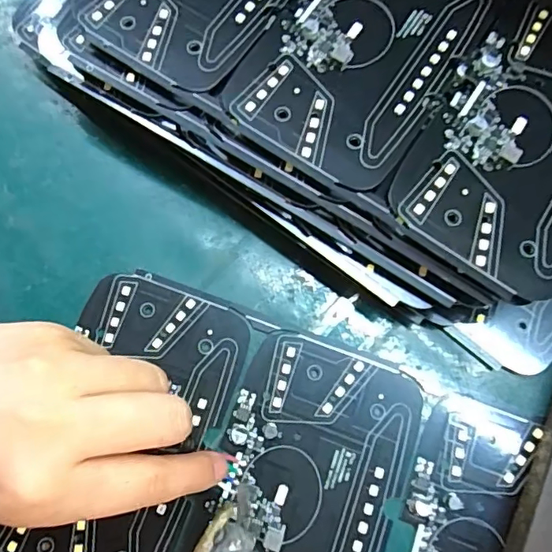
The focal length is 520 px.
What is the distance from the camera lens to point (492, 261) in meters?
0.207

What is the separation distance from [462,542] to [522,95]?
0.188 meters

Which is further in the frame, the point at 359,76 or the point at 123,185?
the point at 123,185

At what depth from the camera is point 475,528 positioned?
8.58 inches

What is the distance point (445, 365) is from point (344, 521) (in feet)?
0.263

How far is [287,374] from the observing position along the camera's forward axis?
0.231 m

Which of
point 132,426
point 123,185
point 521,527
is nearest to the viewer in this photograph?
point 132,426

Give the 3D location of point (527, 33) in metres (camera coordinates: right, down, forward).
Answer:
(0.111, -0.107, 0.238)

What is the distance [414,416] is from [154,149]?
0.564 ft

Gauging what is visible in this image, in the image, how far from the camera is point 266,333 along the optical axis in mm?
236

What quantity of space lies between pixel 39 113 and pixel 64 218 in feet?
0.195

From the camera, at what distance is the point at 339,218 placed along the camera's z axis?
0.219 meters

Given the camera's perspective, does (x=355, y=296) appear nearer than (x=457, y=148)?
No

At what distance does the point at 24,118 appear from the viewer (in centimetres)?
26.3

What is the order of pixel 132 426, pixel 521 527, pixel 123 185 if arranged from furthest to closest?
pixel 123 185 → pixel 521 527 → pixel 132 426

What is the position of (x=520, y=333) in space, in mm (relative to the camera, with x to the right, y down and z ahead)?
(108, 26, 237)

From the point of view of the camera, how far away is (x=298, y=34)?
22.7 centimetres

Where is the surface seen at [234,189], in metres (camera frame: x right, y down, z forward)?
(-0.019, -0.039, 0.237)

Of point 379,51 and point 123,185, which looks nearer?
point 379,51

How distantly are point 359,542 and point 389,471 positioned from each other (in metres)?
0.030

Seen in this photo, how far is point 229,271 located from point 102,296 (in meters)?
0.059

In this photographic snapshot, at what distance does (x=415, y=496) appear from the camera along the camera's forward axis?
0.719 ft

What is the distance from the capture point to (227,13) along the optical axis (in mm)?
232
